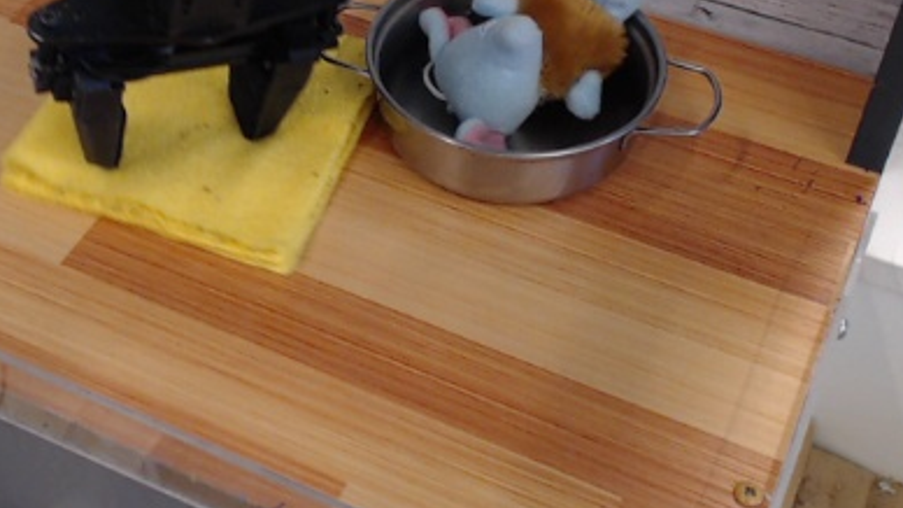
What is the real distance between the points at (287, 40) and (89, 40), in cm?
6.6
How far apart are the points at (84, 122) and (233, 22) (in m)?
0.057
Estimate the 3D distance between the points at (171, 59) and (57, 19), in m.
0.042
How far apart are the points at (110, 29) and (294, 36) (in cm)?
6.3
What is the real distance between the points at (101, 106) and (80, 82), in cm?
1.2
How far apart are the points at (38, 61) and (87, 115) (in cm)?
2.2
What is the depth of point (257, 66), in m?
0.479
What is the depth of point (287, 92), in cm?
47.0
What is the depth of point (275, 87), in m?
0.465
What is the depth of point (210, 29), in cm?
43.3
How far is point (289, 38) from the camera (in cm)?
45.6
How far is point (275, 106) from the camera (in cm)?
47.5
